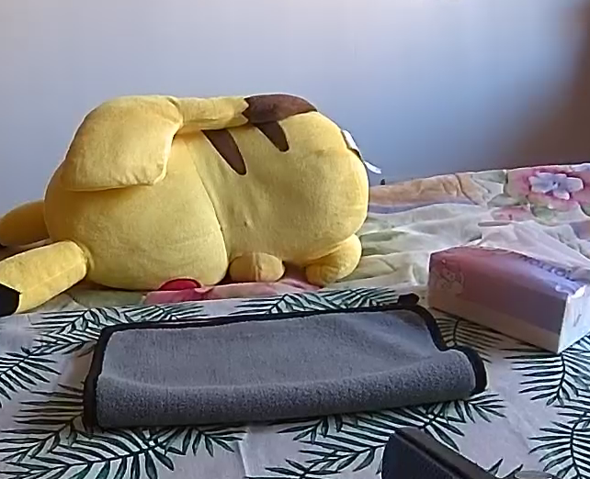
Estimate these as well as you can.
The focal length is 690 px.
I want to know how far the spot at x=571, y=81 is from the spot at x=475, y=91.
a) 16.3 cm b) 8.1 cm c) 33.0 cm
c
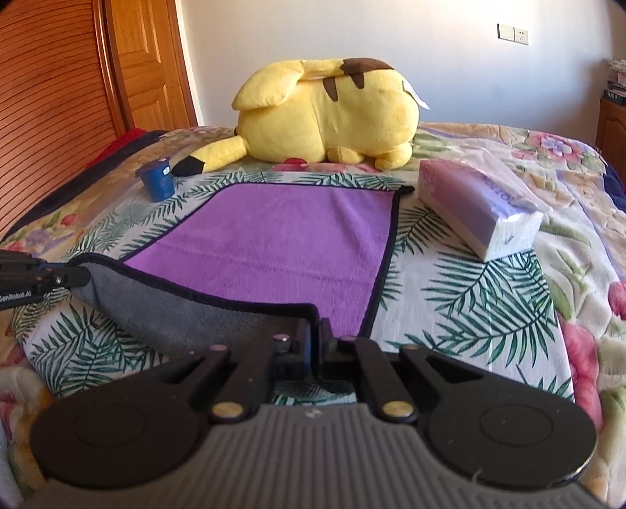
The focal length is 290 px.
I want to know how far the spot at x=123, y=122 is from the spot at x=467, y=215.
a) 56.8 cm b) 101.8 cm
b
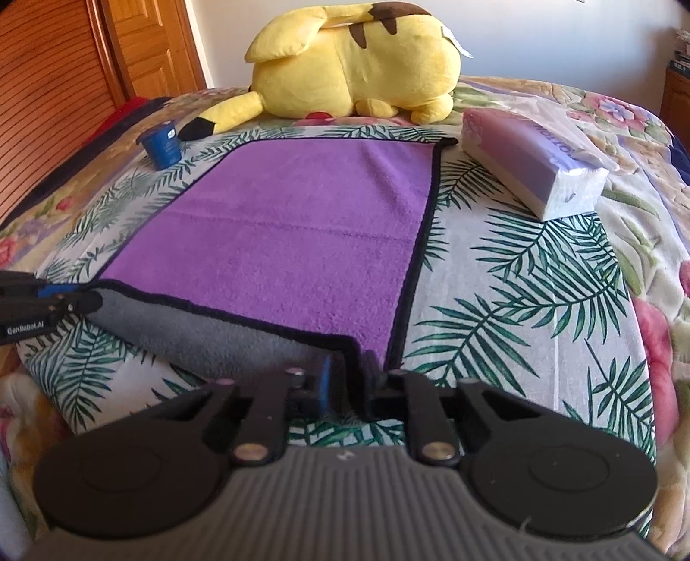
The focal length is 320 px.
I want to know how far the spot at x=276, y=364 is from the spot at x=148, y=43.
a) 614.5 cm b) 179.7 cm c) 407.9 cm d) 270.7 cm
b
